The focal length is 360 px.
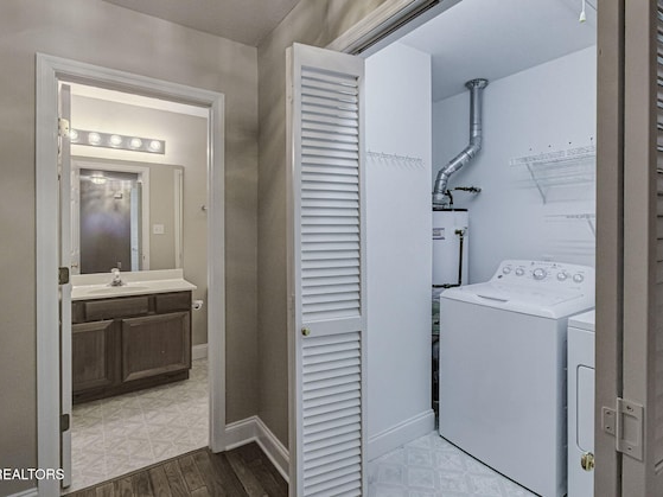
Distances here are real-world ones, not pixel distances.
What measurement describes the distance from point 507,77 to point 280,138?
6.52ft

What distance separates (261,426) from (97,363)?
153cm

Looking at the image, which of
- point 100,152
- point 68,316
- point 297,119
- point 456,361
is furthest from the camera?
point 100,152

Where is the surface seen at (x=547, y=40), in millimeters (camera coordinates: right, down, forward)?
(1407, -1352, 2291)

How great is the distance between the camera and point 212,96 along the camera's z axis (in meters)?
2.23

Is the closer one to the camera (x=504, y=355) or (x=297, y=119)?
(x=297, y=119)

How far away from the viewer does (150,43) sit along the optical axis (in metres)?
2.05

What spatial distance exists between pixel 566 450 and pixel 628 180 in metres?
1.79

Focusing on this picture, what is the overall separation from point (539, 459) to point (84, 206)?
393 cm

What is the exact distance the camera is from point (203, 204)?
12.7ft

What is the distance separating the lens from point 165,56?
2098mm

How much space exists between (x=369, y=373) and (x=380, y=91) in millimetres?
1746

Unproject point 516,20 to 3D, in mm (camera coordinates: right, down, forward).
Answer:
(1098, -1350, 2089)

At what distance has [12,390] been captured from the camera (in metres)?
1.72

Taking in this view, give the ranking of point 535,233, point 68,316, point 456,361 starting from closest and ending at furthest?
point 68,316 → point 456,361 → point 535,233

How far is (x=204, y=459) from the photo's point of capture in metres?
2.18

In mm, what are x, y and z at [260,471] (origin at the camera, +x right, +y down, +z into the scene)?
(-408, 1283, 2065)

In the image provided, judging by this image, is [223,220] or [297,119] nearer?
[297,119]

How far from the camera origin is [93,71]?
1.88 m

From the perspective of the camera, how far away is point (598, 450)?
26.2 inches

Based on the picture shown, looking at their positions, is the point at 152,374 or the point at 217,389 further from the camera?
the point at 152,374

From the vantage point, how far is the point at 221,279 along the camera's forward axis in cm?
227

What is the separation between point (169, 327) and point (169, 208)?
125 centimetres
